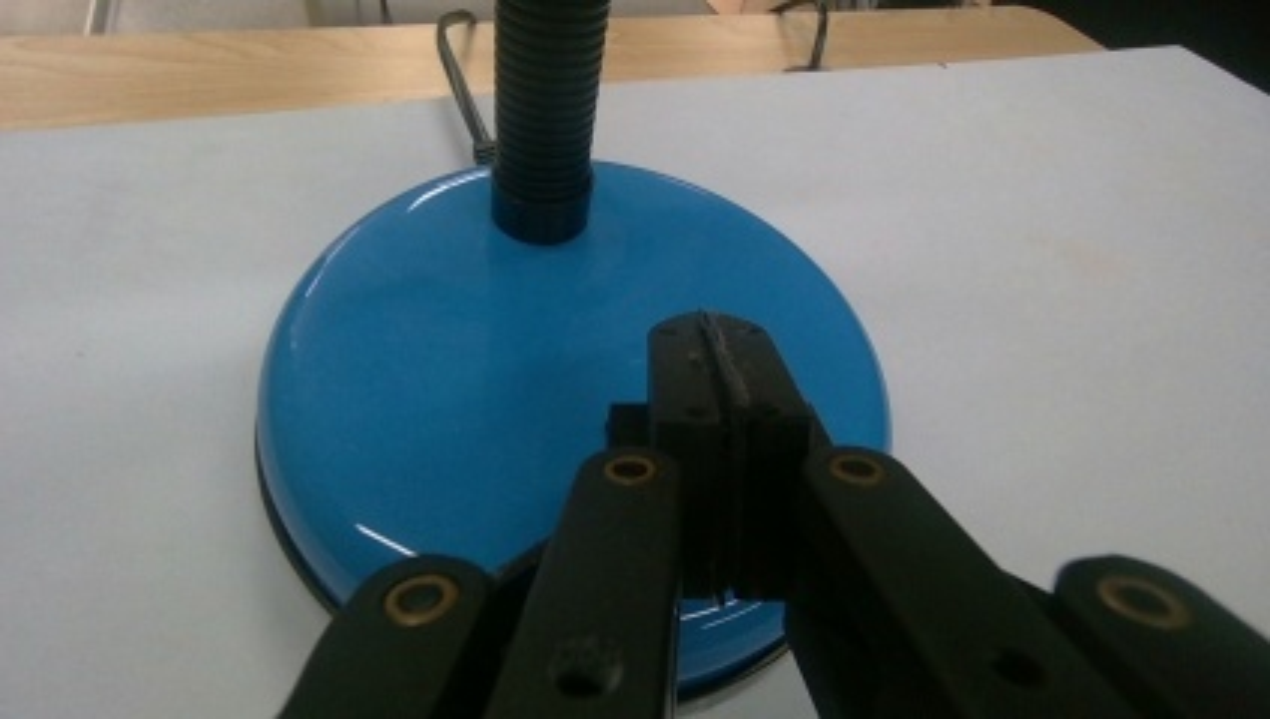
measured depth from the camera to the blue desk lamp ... 13.0 cm
